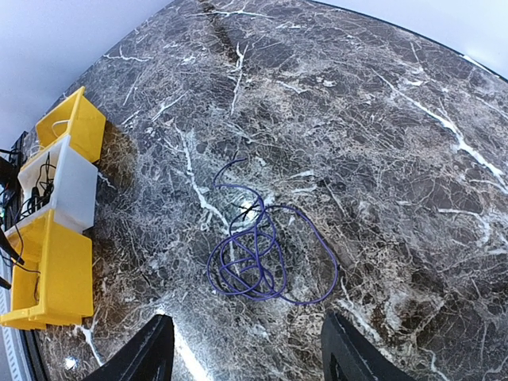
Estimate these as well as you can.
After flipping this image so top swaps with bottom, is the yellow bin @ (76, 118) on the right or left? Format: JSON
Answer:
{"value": "left"}
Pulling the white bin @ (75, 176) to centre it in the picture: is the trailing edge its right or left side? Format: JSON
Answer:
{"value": "left"}
